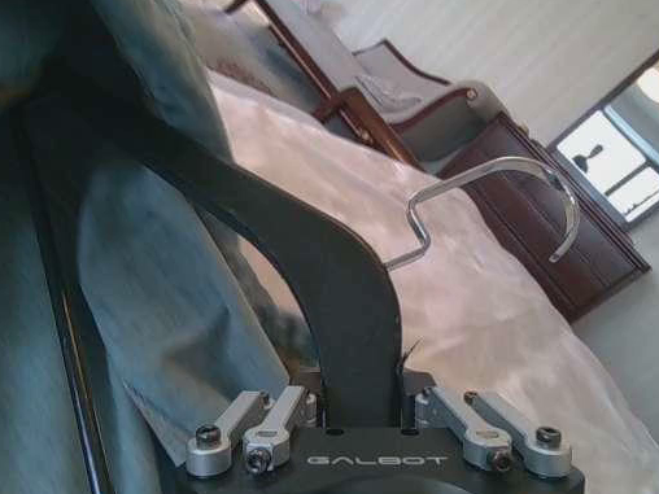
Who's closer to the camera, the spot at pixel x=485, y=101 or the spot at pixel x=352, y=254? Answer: The spot at pixel x=352, y=254 sits closer.
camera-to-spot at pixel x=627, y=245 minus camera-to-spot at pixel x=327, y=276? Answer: Roughly 2360mm.
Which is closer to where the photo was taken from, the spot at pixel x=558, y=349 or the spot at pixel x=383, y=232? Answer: Going with the spot at pixel x=383, y=232.
